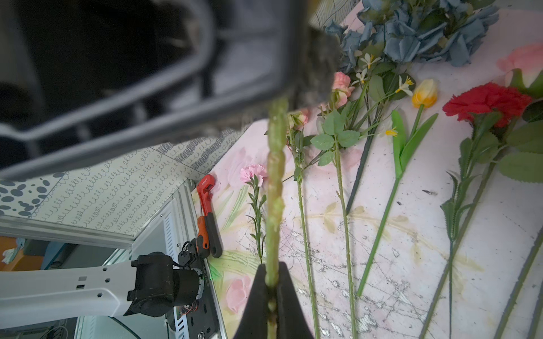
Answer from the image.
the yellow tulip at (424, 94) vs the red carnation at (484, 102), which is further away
yellow tulip

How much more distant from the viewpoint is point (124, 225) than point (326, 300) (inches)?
13.4

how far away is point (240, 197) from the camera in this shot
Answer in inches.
18.4

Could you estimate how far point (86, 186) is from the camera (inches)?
19.8

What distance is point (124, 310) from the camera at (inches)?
11.5

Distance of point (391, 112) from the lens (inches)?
13.0

